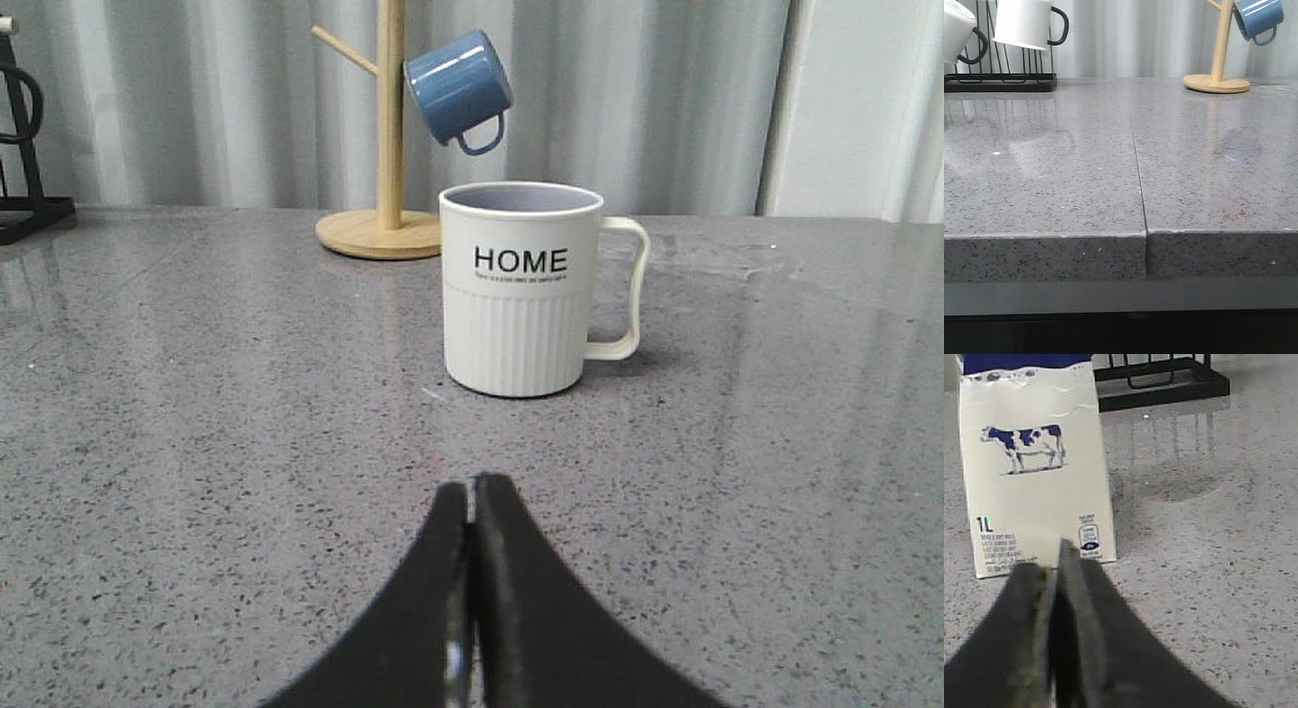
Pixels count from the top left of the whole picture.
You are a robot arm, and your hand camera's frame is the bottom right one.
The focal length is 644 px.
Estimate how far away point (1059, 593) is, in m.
0.103
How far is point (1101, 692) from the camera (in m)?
0.070
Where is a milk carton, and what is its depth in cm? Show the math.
Pixel: (1023, 380)
Edges: (961, 374), (1092, 358)
Size in the image = sqrt((1092 - 961)^2 + (374 - 358)^2) = 132 px
Actual size: about 6.0 cm
Distance from the camera = focal length * actual size / size in the image = 644 * 6.0 / 132 = 29.3 cm
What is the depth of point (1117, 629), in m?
0.086
